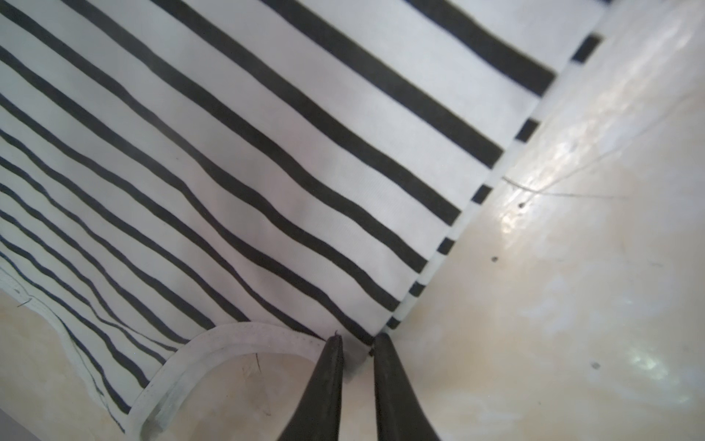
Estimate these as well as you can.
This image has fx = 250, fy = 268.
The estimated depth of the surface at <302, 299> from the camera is 10 cm.
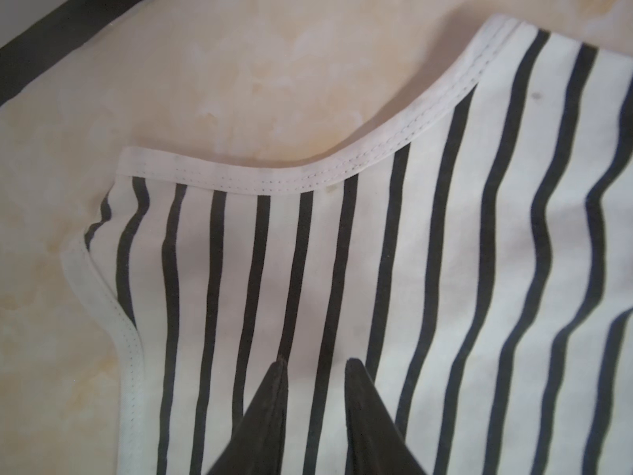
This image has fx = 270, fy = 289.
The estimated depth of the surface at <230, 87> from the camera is 12 cm.
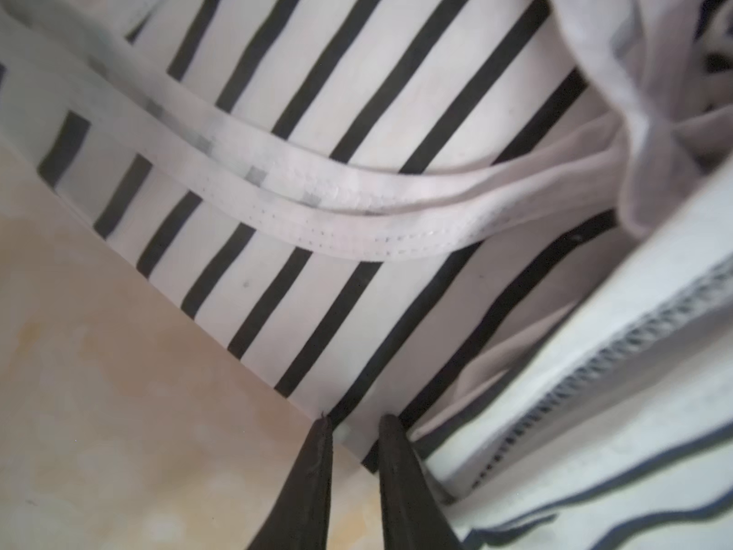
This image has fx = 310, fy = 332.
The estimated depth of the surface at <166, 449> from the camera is 11 cm.
